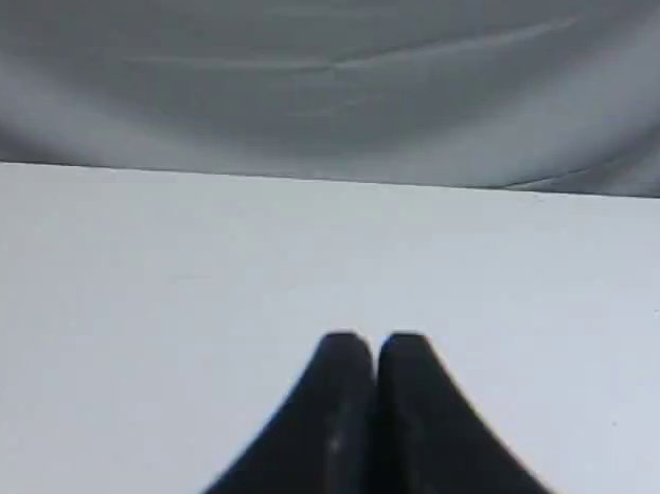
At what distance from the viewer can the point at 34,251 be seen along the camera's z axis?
607mm

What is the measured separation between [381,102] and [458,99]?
4.01 inches

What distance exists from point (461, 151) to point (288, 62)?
0.271 m

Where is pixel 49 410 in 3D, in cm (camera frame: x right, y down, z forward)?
(-13.2, 7.7, 47.1)

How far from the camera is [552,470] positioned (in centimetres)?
44.0

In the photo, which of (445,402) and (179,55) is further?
(179,55)

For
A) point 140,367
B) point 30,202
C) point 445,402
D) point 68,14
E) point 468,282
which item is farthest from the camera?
point 68,14

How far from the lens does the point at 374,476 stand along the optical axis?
0.102m

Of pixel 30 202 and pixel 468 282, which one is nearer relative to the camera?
pixel 468 282

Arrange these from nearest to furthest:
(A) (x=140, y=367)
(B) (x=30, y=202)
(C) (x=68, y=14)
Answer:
1. (A) (x=140, y=367)
2. (B) (x=30, y=202)
3. (C) (x=68, y=14)

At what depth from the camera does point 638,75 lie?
1.249 meters

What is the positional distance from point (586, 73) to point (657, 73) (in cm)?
9.3

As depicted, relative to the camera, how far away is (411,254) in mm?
614

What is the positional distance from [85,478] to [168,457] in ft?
0.118

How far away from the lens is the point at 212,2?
1.154 m

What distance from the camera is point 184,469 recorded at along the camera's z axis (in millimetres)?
437

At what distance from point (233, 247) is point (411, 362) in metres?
0.514

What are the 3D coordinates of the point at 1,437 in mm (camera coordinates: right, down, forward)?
(-148, 86, 455)

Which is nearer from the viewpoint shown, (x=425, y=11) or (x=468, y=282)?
(x=468, y=282)

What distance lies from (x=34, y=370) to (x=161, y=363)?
6.2 cm

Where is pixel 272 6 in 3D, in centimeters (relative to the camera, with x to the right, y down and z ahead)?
(-7.0, -29.2, 116.2)

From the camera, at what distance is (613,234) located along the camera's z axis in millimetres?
643

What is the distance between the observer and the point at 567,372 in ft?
1.651
